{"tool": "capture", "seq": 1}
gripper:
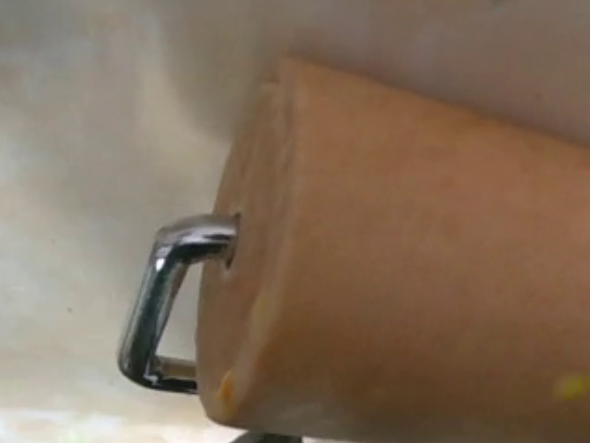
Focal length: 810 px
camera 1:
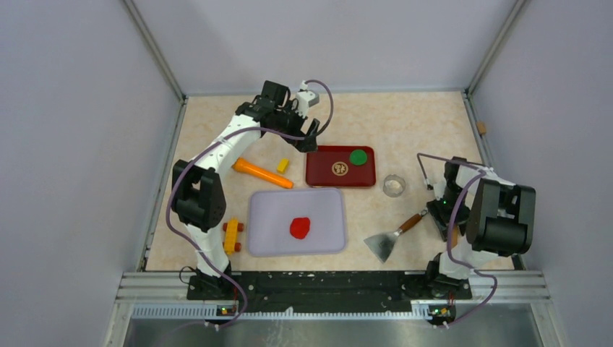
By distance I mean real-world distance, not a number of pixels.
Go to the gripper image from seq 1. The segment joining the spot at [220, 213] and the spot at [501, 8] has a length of 3.5cm.
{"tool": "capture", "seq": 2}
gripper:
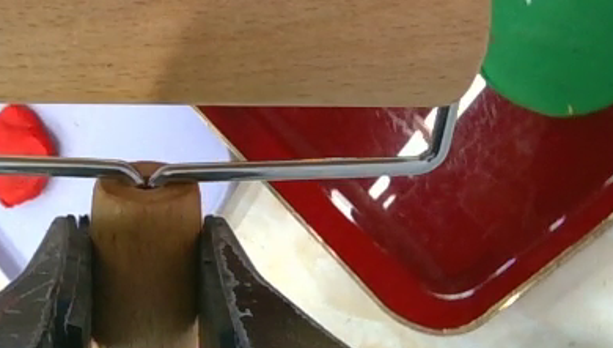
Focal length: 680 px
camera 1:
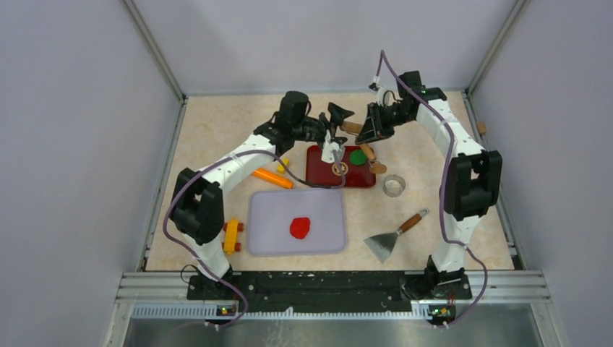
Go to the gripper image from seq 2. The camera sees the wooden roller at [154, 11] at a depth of 10.0cm.
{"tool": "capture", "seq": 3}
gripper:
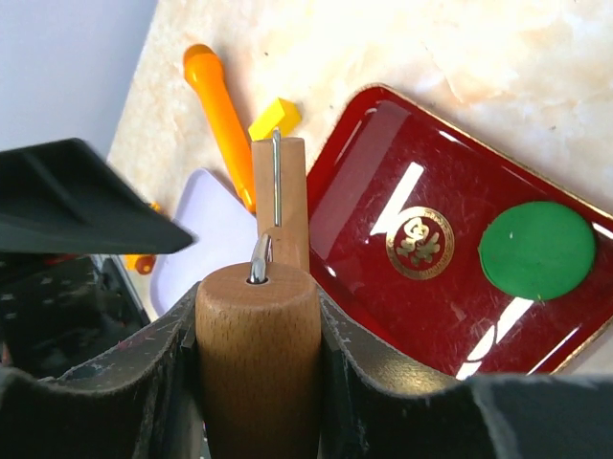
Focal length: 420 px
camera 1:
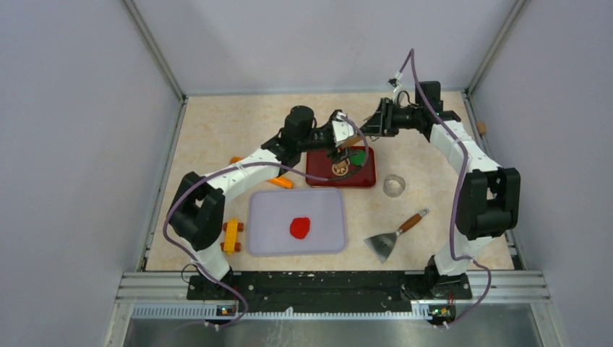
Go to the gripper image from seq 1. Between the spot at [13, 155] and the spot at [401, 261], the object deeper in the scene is the spot at [13, 155].
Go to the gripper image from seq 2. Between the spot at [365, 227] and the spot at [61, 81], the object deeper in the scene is the spot at [365, 227].
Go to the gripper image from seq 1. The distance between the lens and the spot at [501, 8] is 6.8cm.
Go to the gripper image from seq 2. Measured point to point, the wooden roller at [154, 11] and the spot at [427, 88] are 4.7cm apart.
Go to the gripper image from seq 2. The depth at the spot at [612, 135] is 25.7cm.
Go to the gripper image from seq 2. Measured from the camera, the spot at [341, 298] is 33.4cm away.
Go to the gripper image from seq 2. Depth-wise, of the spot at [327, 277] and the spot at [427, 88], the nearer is the spot at [427, 88].
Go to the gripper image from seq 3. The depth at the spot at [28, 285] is 18.1cm.
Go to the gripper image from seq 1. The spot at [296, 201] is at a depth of 6.4cm.
